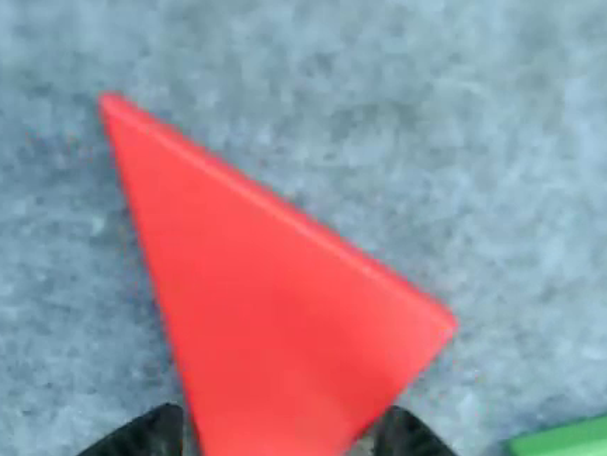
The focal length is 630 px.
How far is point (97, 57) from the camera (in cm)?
9.8
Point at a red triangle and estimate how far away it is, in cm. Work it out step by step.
Location: (299, 338)
Opposite edges: (167, 332), (385, 268)
Apparent span = √((385 − 167)² + (332 − 268)²) = 227 px
Actual span ≈ 3.8 cm
Depth = focal length × actual span / apparent span = 630 × 3.8 / 227 = 10.5 cm
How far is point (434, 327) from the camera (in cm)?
10.4
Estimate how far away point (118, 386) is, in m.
0.121
